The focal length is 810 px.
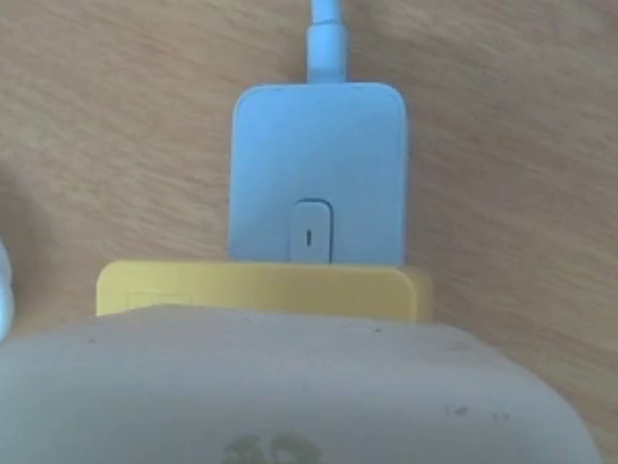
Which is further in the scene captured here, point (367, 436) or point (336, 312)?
point (336, 312)

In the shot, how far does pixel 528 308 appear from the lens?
0.715ft

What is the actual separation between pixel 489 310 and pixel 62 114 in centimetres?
13.8

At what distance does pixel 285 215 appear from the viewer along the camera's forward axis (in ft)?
0.667

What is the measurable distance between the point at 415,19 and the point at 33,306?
14.0cm

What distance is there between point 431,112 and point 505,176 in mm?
26

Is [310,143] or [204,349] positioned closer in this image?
[204,349]

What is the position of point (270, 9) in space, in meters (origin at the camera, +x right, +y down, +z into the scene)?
(-0.011, -0.063, 0.237)

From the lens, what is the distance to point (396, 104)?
201 millimetres

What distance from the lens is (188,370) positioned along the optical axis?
0.218 feet

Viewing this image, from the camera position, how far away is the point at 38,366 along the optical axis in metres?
0.067

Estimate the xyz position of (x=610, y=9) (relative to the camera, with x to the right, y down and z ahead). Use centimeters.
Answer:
(7.7, -5.7, 22.0)

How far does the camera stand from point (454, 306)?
0.221 meters

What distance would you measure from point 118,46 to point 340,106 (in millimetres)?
81

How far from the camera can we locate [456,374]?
6.8cm

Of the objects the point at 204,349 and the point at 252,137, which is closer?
the point at 204,349

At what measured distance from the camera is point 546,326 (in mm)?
217

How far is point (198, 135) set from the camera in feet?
0.782

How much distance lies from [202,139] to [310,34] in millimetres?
44

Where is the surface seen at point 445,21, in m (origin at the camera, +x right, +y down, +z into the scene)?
(0.036, -0.056, 0.227)

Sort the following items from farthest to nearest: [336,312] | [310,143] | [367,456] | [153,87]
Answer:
[153,87], [310,143], [336,312], [367,456]

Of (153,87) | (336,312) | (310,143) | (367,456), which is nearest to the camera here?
(367,456)
